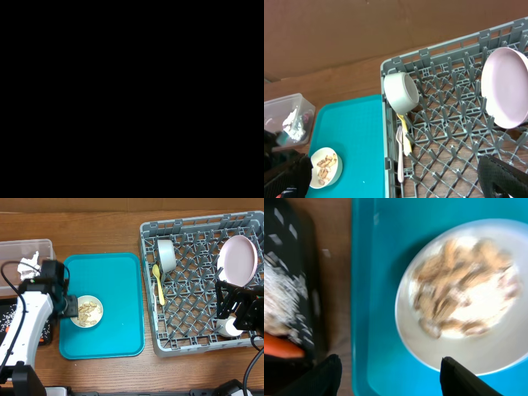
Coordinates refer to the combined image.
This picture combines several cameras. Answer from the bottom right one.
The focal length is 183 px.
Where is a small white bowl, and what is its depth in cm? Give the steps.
Location: (475, 293)
Endpoints: (481, 220), (481, 374)
Size in pixels = 374 − 220 = 154 px
Physical size ≈ 14.3 cm
Depth = focal length × physical size / size in pixels = 183 × 14.3 / 154 = 17.0 cm
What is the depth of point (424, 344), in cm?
18.1
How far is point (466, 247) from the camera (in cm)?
15.1
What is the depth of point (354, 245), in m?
0.153
